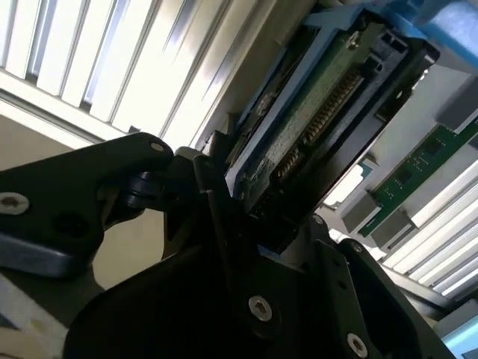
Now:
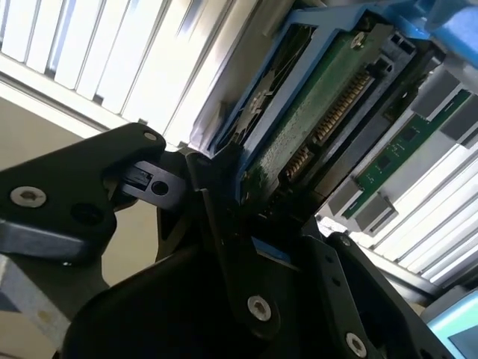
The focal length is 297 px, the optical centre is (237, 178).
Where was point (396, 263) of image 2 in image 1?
[407, 276]
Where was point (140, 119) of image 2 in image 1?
[131, 126]
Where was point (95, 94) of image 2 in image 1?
[83, 101]
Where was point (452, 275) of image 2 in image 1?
[465, 288]
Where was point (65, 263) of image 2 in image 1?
on the gripper
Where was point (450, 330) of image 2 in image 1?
[464, 347]
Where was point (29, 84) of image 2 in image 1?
[8, 89]
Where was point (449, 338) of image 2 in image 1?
[463, 355]
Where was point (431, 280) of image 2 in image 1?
[443, 293]
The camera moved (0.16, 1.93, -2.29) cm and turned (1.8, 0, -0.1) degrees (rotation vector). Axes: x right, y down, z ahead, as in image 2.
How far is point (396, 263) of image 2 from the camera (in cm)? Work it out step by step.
In image 1: (407, 276)
Lens distortion: small
Without the rotation = (407, 276) rotated by (-1.8, 0, 0.1) degrees = (409, 287)
Shift in y = 287 - 263 = 24 px
Pixels from centre = 287 - 178 = 109 px
Depth = (focal length * move down - pixels from centre * move ahead) / shift = (297 * 1.93 - 109 * (-2.29)) / 24 = (573.21 - (-249.61)) / 24 = 822.82 / 24 = 34.3 cm
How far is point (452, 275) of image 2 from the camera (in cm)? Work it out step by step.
In image 1: (465, 288)
Lens distortion: small
Without the rotation = (465, 288) rotated by (-1.8, 0, 0.1) degrees = (468, 299)
Shift in y = 299 - 275 = 24 px
Pixels from centre = 299 - 178 = 121 px
Depth = (focal length * move down - pixels from centre * move ahead) / shift = (297 * 1.93 - 121 * (-2.29)) / 24 = (573.21 - (-277.09)) / 24 = 850.3 / 24 = 35.4 cm
